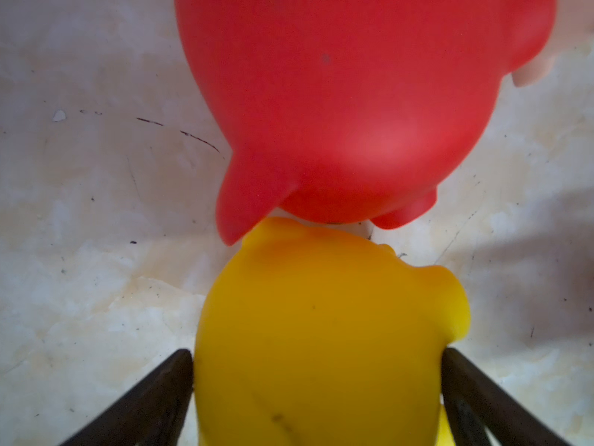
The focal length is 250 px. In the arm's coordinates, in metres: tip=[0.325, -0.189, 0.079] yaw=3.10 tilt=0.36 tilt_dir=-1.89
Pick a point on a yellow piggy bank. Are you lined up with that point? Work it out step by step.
Yellow piggy bank: at (355, 359)
Spot straight below the gripper: (302, 288)
Gap right in the picture ≈ 0.009 m
Gap up in the picture ≈ 0.017 m (measured parallel to the ground, though from here the point appears below the landing spot)
Picture right, in the arm's axes = (cos(yaw), sin(yaw)) = (cos(3.10), sin(3.10)) = (-0.999, 0.042)
Picture up, in the arm's axes = (-sin(yaw), cos(yaw)) = (-0.042, -0.999)
Move = gap right · picture right + gap up · picture up = 0.009 · (-0.999, 0.042) + 0.017 · (-0.042, -0.999) = (-0.010, -0.017) m
Target = tip + move = (0.325, -0.189) + (-0.010, -0.017) = (0.315, -0.206) m
Length of the move = √((-0.010)² + (-0.017)²) = 0.01972 m
Lined up (within 0.02 m)? 0.01972 < 0.02, so yes
